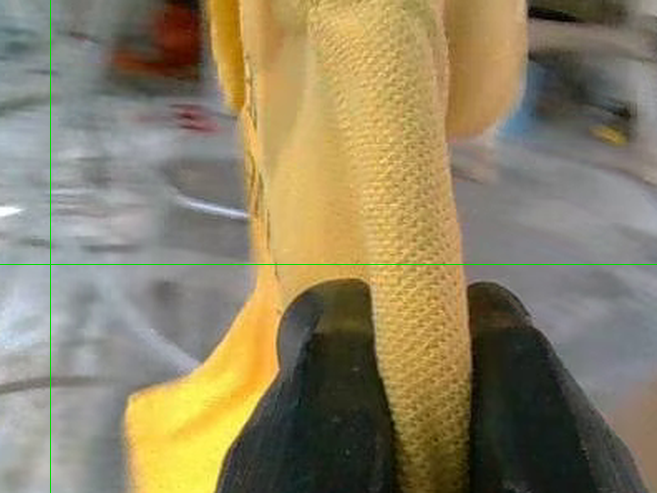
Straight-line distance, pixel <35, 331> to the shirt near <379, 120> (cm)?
119.3

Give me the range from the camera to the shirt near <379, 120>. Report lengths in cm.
7.1

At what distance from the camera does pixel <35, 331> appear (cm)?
114.9

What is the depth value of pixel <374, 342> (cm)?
6.9

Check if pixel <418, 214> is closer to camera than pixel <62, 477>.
yes

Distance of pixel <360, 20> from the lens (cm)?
7.4

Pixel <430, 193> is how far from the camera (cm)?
6.9

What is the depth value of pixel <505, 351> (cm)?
6.7

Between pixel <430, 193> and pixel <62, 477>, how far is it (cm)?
99.8

